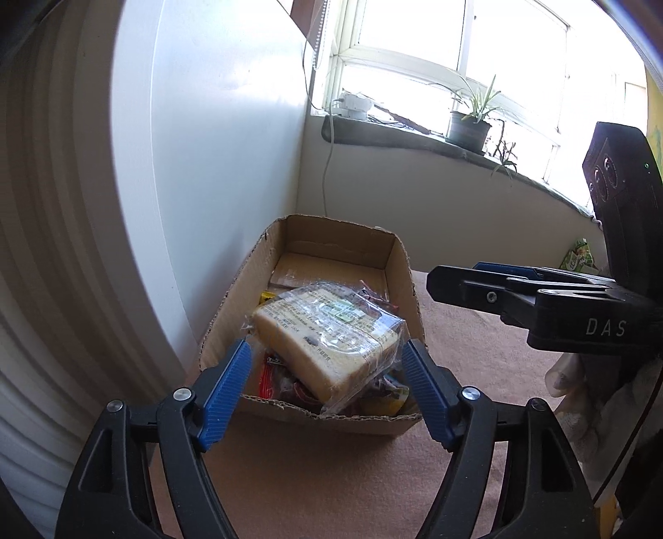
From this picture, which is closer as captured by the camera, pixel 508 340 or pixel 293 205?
pixel 508 340

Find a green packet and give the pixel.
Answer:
(578, 257)

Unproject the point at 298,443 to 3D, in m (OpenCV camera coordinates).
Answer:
(-0.022, 0.131, 0.168)

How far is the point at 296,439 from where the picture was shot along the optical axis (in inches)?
6.69

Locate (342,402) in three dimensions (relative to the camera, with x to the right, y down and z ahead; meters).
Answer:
(0.010, 0.085, 0.154)

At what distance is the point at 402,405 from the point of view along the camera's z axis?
18.4 cm

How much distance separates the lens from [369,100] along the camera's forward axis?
2.069ft

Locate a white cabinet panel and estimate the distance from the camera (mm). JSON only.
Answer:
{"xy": [207, 145], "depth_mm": 185}

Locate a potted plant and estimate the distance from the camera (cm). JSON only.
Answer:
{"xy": [468, 129], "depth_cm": 58.8}

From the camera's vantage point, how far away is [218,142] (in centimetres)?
20.1

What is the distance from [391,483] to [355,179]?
697 millimetres

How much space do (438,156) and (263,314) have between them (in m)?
0.677

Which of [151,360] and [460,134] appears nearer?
[151,360]

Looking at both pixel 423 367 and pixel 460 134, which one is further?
pixel 460 134

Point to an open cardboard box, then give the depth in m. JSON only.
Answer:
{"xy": [232, 299], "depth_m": 0.213}

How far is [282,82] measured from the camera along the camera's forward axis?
13.09 inches

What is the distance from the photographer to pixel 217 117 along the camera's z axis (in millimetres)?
184

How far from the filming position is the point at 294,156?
22.89 inches

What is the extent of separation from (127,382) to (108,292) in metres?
0.185

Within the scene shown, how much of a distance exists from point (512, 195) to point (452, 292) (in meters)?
0.824

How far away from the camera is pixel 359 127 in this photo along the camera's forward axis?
1.997 feet
